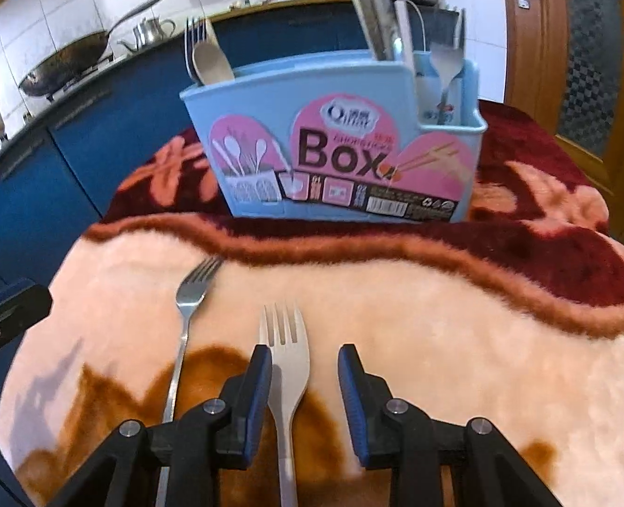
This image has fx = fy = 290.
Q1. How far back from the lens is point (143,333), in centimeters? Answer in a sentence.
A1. The camera is 15.8cm from point (143,333).

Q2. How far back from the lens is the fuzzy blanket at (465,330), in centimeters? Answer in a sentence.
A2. The camera is 12.7cm from the fuzzy blanket at (465,330).

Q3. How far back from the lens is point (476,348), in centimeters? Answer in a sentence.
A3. The camera is 11.9cm from point (476,348).

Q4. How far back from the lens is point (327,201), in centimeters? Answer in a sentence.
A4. The camera is 19.0cm from point (327,201).

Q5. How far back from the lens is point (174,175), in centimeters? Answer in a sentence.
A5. The camera is 30.2cm from point (174,175).

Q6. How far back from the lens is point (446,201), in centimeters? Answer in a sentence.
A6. The camera is 17.3cm from point (446,201).

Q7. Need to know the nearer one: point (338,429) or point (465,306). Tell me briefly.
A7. Looks like point (338,429).

